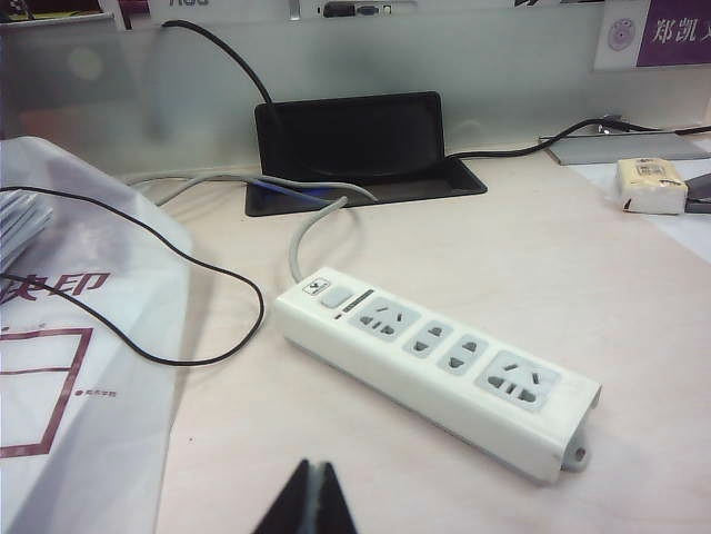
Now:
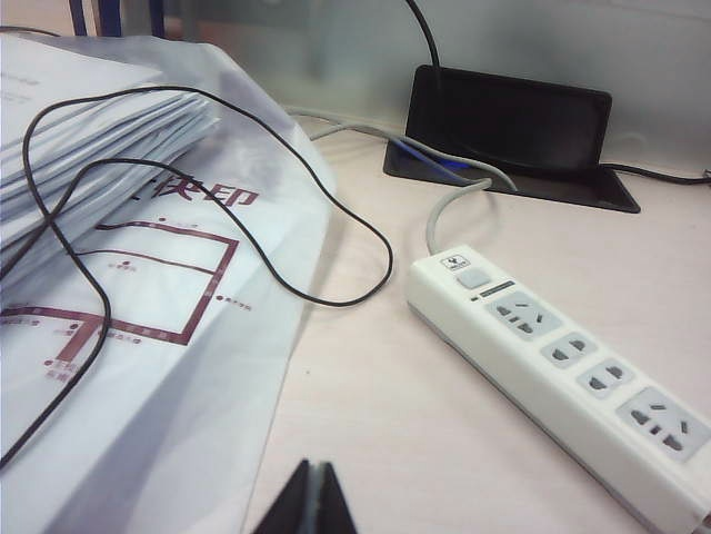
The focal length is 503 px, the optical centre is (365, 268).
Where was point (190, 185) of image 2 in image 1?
[32, 285]
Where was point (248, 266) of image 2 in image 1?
[106, 351]
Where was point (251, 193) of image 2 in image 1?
[101, 274]
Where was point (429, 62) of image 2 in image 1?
[262, 101]
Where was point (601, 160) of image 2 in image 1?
[447, 153]
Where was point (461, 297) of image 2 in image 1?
[326, 318]
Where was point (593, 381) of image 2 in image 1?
[452, 360]
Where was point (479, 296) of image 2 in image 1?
[342, 312]
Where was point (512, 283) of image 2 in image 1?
[372, 290]
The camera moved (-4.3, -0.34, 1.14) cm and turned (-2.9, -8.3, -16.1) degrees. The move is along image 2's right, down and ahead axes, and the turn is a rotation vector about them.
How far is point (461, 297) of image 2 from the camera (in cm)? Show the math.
Same point in image 1: (326, 318)
Lens distortion: small
Without the rotation = (326, 318) rotated by (2.9, 8.3, 16.1) degrees = (389, 290)
Shift in x = 389 - 461 = -72 px
Pixels from centre = 389 - 365 = 24 px
Depth = (focal length × move right - pixels from centre × move ahead) / shift = (503 × (-4.3) - 24 × 1.14) / (-72) = (-2162.9 - 27.36) / (-72) = -2190.26 / (-72) = 30.4 cm
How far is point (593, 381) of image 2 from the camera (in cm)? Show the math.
Same point in image 1: (452, 360)
Lens distortion: small
Without the rotation = (452, 360) rotated by (2.9, 8.3, 16.1) degrees = (501, 368)
Shift in x = 501 - 593 = -92 px
Pixels from centre = 501 - 365 = 136 px
Depth = (focal length × move right - pixels from centre × move ahead) / shift = (503 × (-4.3) - 136 × 1.14) / (-92) = (-2162.9 - 155.04) / (-92) = -2317.94 / (-92) = 25.2 cm
